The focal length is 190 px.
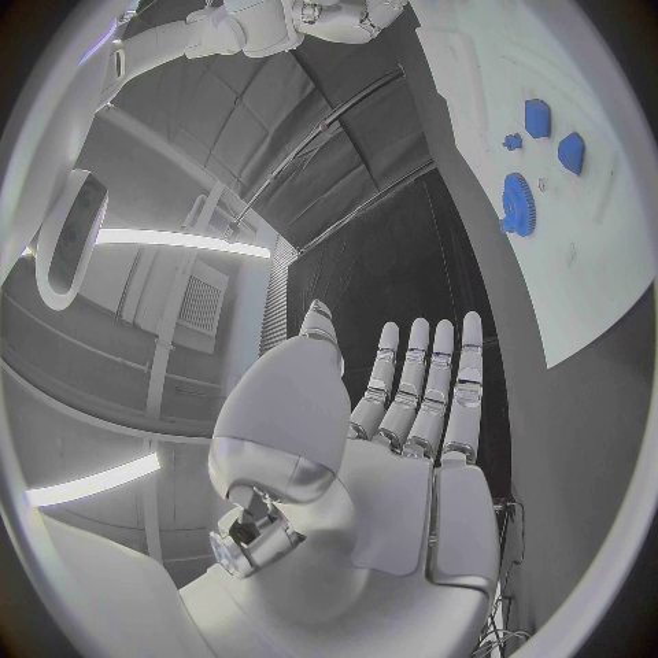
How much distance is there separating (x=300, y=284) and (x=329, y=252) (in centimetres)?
22.3

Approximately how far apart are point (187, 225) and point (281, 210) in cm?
131.3

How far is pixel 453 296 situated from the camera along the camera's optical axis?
0.464m

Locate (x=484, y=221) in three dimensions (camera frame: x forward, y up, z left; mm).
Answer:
(180, 119, -208)

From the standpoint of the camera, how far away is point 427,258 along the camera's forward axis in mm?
552

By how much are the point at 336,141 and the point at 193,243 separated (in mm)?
973

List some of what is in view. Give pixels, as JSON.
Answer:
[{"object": "gear", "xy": [518, 204]}]

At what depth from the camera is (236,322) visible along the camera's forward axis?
165.5 centimetres

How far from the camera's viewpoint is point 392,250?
26.01 inches

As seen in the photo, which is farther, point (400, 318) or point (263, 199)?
point (263, 199)

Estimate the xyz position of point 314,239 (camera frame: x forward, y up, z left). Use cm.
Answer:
(106.9, 45.0, 9.9)

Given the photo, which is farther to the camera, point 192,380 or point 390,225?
point 192,380

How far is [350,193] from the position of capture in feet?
2.842

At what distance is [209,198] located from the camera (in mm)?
1586

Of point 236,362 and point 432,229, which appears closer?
point 432,229

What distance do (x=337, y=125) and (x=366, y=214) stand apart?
1.197 feet

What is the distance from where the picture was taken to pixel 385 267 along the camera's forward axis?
26.06 inches

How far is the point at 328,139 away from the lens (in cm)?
66.5
